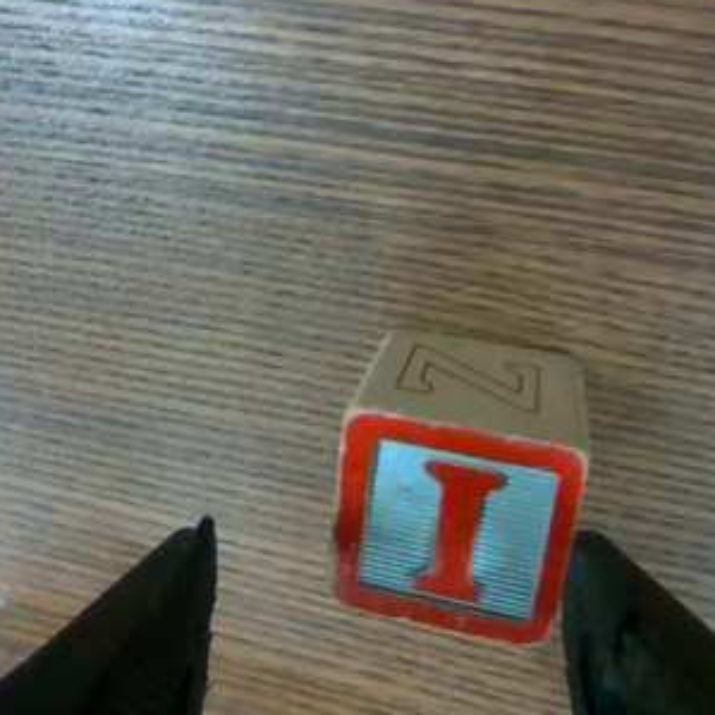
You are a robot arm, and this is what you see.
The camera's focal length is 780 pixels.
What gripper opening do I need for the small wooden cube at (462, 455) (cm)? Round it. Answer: 3 cm.
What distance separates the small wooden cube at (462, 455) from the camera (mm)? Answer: 94 mm.
